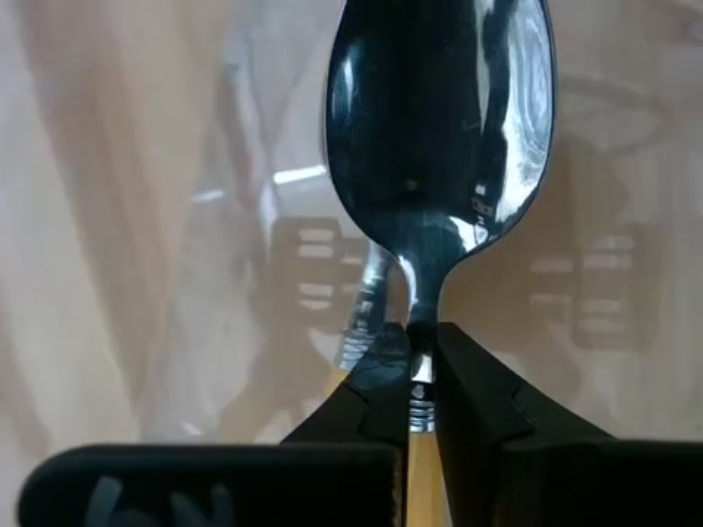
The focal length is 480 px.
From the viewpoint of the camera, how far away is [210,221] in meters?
0.137

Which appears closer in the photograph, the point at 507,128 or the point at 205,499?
the point at 205,499

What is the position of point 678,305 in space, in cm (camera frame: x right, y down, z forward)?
(8.4, 1.1, 11.9)

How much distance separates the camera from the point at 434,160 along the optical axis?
0.098 m

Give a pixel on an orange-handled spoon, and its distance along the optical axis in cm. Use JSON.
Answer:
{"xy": [443, 132], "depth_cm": 9.7}

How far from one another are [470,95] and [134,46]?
95mm

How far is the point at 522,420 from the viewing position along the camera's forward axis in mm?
62

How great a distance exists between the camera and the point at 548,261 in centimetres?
12.2

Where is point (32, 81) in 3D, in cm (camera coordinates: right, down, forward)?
(-9.2, -5.3, 13.9)

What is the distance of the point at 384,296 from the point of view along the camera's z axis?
0.430ft

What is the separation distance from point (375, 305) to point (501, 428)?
7.4 cm

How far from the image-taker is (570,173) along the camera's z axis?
11.7cm

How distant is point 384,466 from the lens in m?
0.035

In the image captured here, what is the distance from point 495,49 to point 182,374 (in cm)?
12.5

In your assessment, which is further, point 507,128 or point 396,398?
point 507,128

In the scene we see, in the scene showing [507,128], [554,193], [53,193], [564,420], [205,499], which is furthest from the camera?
[53,193]

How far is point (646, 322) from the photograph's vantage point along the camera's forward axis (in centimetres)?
12.1

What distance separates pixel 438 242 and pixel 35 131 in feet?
0.407
